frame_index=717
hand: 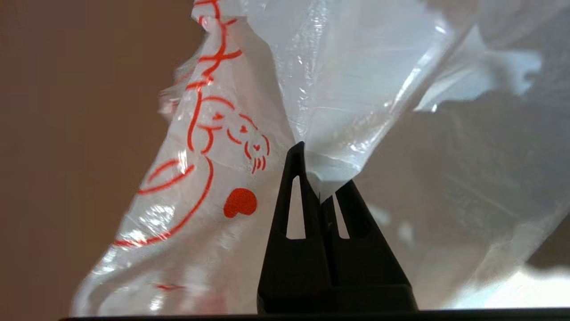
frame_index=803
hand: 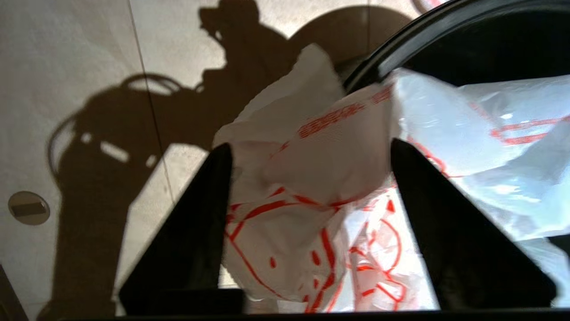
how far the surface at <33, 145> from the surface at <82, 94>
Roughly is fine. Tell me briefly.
Somewhere around 113mm.
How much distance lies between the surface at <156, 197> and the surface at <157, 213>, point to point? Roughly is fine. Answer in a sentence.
It comes to 28mm.
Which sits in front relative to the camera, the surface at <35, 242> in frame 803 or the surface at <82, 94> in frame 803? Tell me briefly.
Going with the surface at <82, 94> in frame 803.
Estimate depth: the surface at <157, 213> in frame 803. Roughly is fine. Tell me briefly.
473mm, roughly.
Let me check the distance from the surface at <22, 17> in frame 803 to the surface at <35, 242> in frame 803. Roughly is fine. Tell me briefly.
About 345mm.
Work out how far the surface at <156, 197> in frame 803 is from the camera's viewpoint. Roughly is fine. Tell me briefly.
About 465mm from the camera.
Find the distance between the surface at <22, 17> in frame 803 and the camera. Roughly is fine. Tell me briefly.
About 378mm from the camera.
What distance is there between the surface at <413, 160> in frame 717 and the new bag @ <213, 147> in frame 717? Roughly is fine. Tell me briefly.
Best guess: 130mm.
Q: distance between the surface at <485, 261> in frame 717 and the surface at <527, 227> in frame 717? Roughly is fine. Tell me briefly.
Looks like 31mm.
